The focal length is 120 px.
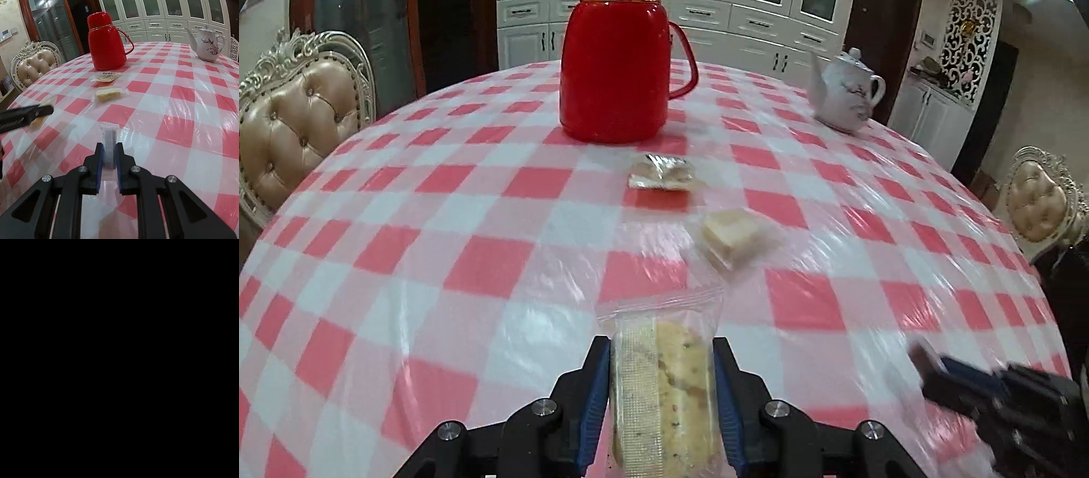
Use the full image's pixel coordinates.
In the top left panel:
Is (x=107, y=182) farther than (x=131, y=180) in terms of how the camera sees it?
Yes

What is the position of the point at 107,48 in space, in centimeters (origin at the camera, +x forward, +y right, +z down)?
(36.2, -3.9, -24.8)

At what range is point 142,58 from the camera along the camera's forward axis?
1.514 ft

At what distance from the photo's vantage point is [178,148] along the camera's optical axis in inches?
5.78

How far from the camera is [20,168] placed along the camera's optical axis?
15.8 centimetres

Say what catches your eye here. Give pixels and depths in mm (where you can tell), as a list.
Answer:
- desk (185, 115): 186 mm
- red flask (108, 42): 349 mm
- white teapot (206, 44)

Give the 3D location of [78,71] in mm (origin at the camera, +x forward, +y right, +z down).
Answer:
(490, -184, -220)

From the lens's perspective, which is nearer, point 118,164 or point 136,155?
point 118,164

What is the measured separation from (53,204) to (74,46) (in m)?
2.126

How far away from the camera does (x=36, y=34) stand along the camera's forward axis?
87.2cm

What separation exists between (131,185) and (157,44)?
0.862m

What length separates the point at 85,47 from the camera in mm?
1758

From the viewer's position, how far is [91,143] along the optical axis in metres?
0.184

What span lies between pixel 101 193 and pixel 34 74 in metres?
1.123

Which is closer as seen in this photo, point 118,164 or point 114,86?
point 118,164

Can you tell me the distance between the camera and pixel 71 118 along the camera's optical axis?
24.1cm

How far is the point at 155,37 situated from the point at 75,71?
1.829 meters

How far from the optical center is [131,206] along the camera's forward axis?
4.15 inches
